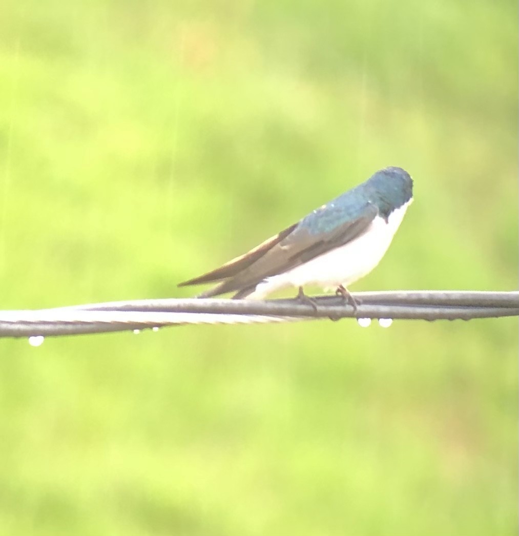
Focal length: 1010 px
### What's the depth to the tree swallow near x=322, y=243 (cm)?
The depth of the tree swallow near x=322, y=243 is 51.1 cm.

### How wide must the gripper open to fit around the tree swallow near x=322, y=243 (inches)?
Edge to edge, the tree swallow near x=322, y=243 spans 2.1 in.

